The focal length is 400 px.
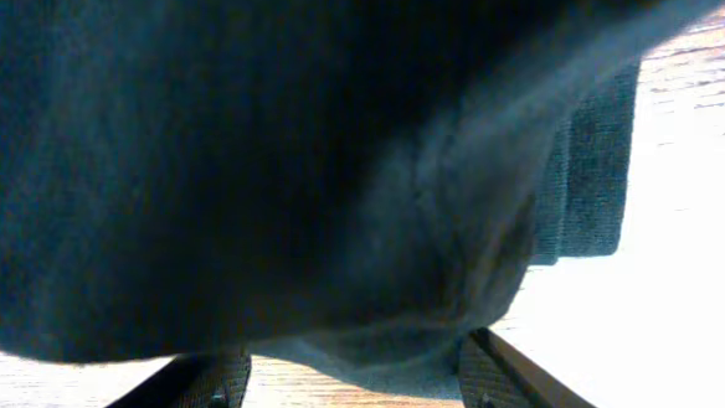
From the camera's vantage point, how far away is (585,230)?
8.3cm

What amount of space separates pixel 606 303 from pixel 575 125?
41 millimetres

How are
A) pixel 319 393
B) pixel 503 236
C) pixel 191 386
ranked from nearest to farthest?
pixel 191 386 → pixel 503 236 → pixel 319 393

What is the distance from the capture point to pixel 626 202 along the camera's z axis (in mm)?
80

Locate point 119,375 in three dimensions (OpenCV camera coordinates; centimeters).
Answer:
(-7.6, 5.3, 12.3)

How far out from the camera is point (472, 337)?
8.8 centimetres

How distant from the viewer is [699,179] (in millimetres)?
76

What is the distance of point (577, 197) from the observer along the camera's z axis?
8.1cm

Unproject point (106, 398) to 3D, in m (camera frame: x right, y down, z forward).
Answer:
(-0.084, 0.064, 0.129)

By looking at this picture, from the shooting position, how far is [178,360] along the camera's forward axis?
2.82 inches

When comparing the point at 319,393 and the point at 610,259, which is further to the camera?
the point at 319,393

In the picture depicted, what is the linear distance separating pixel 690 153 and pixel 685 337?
4.3cm

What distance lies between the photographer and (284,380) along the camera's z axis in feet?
0.371

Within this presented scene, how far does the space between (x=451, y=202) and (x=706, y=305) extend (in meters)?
0.058

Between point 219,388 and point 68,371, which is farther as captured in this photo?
point 68,371

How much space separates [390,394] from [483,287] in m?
0.041

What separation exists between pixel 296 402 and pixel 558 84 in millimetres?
105

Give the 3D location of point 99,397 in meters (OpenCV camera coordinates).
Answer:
(-0.086, 0.063, 0.130)

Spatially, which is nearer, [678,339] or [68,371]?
[678,339]

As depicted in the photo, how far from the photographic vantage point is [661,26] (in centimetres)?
6.7

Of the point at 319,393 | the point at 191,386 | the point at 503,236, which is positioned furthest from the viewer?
the point at 319,393

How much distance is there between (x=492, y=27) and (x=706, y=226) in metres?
0.057

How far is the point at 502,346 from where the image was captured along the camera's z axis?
8.0cm
